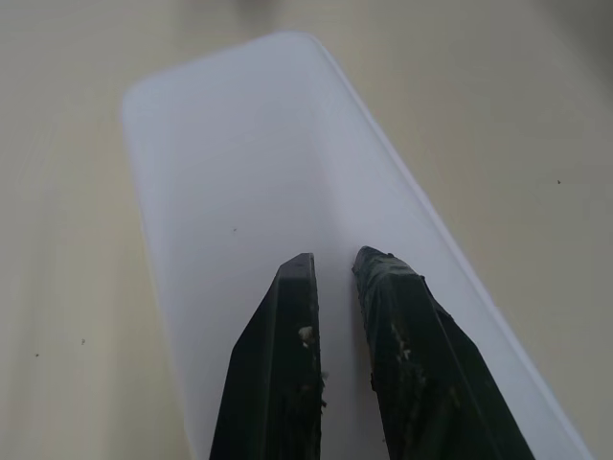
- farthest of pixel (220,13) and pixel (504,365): pixel (220,13)
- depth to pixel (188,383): 4.3in
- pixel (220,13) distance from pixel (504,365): 7.8in
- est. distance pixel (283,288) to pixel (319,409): 0.9in
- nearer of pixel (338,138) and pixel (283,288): pixel (283,288)
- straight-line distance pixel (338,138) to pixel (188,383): 3.5in
